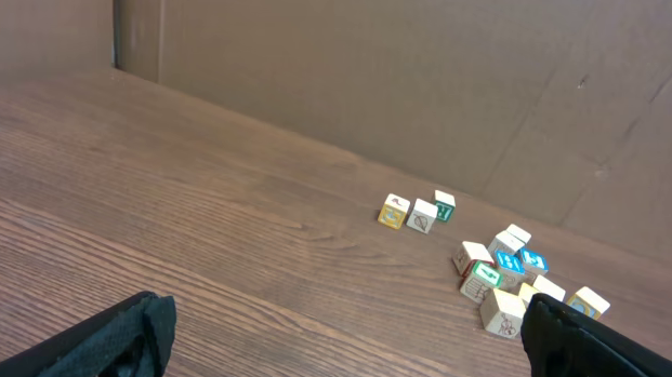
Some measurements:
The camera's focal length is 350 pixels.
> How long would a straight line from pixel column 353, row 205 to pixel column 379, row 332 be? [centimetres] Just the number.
19.8
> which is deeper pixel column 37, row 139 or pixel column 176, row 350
pixel column 37, row 139
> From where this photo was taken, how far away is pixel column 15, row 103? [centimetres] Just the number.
46.2
